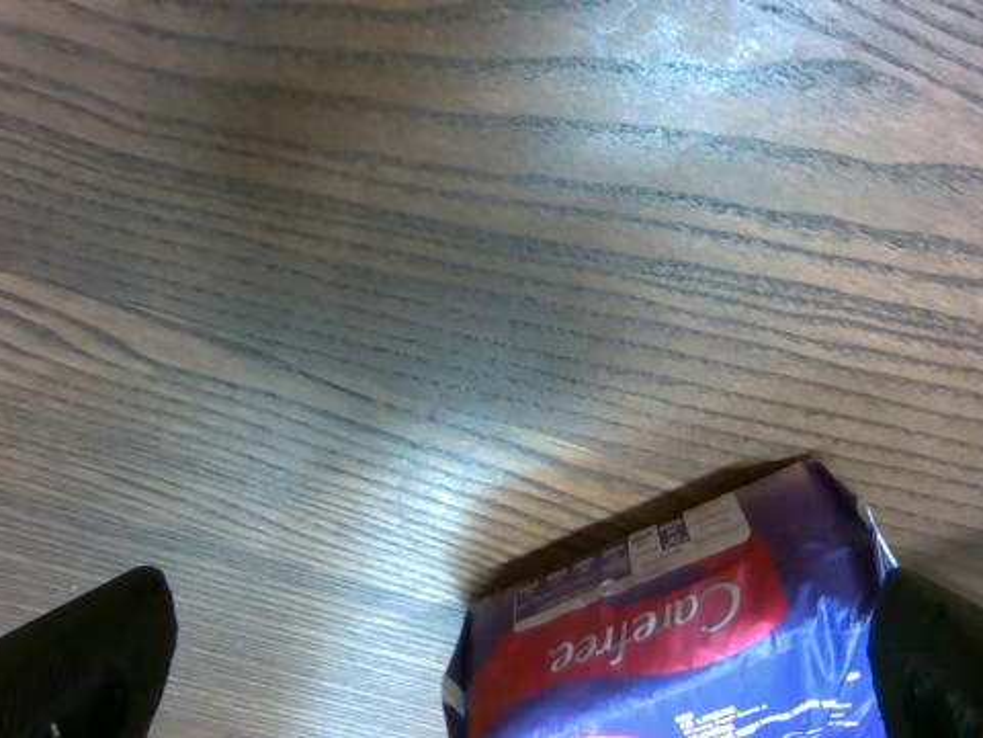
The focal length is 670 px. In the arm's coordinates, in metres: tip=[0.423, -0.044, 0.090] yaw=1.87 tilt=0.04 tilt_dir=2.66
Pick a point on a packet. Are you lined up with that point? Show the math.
Packet: at (693, 636)
Where the gripper would land: (498, 349)
Gap right in the image ~ 0.048 m
Gap up in the image ~ -0.058 m
Image right, in the arm's axes = (cos(yaw), sin(yaw)) = (cos(1.87), sin(1.87)) = (-0.295, 0.956)
Image up, in the arm's axes = (-sin(yaw), cos(yaw)) = (-0.956, -0.295)
Move = gap right * image right + gap up * image up = 0.048 * (-0.295, 0.956) + (-0.058) * (-0.956, -0.295) = (0.041, 0.063) m
Target = tip + move = (0.423, -0.044) + (0.041, 0.063) = (0.464, 0.019) m
Distance to move = sqrt(0.041**2 + 0.063**2) = 0.075 m
Lined up (within 0.02 m)? 0.075 >= 0.02, so no
